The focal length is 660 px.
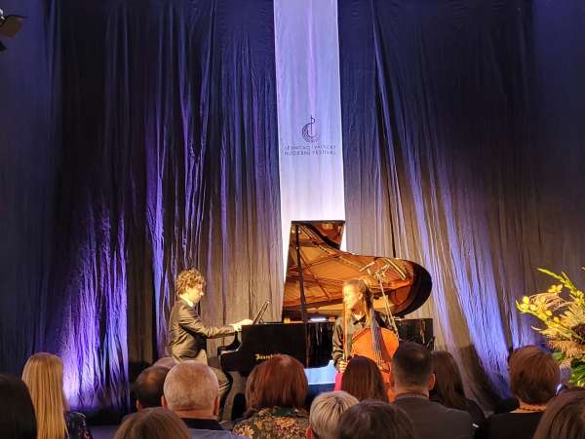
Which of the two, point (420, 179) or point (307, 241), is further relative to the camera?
point (420, 179)

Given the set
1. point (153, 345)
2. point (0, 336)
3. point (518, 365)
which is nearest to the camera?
point (518, 365)

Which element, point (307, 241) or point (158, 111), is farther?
point (158, 111)

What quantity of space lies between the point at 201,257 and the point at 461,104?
3748 mm

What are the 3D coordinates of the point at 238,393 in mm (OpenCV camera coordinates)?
(-577, 1860, 7082)

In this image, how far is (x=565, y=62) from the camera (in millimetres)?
7930

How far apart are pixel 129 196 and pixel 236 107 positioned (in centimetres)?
164

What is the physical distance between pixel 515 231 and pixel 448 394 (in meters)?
5.11

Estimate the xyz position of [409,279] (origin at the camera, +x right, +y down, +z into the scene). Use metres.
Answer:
(1.07, 0.55, 6.02)

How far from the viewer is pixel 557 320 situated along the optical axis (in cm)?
295

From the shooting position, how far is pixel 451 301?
7828mm

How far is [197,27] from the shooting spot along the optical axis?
8.04 metres

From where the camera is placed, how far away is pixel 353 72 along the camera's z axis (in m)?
8.19

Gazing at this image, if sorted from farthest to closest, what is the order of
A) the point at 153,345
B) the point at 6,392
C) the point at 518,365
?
the point at 153,345, the point at 518,365, the point at 6,392

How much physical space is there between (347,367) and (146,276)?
15.8 ft

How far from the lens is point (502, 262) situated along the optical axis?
8016mm

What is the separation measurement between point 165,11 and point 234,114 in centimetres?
151

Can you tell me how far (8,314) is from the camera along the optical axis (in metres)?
6.03

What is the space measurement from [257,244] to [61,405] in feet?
15.9

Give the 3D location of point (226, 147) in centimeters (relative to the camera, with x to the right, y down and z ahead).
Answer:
(-78, -85, 785)

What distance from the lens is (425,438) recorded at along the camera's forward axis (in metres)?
2.52

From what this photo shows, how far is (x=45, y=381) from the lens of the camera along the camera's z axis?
2.95 metres
